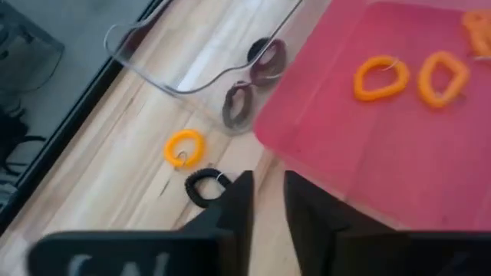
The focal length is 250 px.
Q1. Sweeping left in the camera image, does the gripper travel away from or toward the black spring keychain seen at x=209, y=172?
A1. Toward.

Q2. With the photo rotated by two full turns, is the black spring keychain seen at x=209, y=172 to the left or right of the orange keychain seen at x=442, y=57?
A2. Left.

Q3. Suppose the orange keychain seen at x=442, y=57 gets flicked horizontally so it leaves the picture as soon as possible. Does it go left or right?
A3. Right.

